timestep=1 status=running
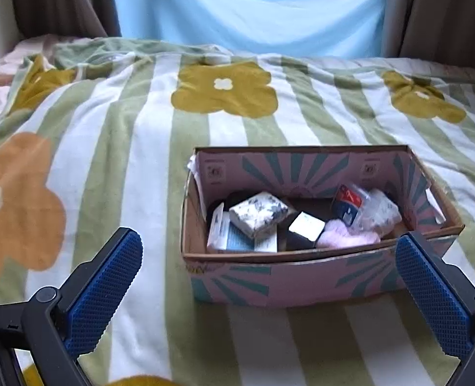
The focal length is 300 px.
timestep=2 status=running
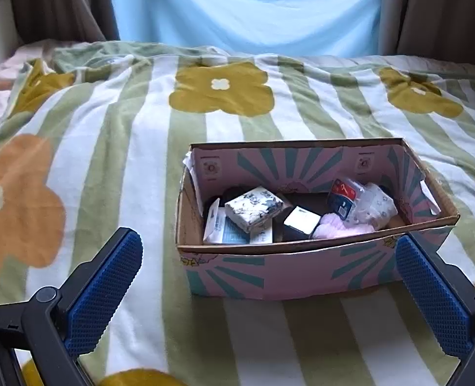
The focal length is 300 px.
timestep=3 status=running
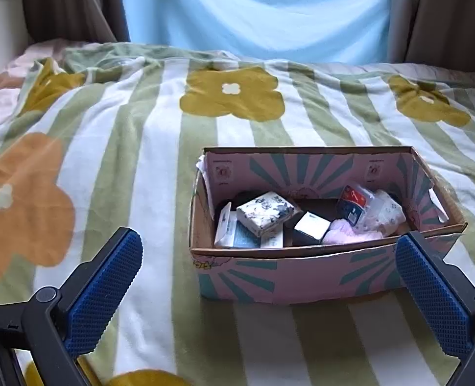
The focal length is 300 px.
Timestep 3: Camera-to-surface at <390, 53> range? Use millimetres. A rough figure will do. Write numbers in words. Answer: nine hundred eighty-one millimetres
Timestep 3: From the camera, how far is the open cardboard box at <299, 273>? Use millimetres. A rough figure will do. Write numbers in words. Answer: two hundred ninety-seven millimetres
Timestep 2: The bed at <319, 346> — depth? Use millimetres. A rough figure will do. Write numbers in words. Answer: three hundred eight millimetres
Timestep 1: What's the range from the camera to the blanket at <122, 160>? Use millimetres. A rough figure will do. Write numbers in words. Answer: four hundred sixty-four millimetres
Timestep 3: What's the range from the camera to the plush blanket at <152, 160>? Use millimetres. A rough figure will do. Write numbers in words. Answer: four hundred eighty-eight millimetres
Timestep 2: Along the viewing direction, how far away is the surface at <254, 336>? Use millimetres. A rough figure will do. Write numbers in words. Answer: three hundred eighteen millimetres
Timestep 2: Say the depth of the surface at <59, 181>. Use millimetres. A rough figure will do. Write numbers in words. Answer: four hundred seventeen millimetres
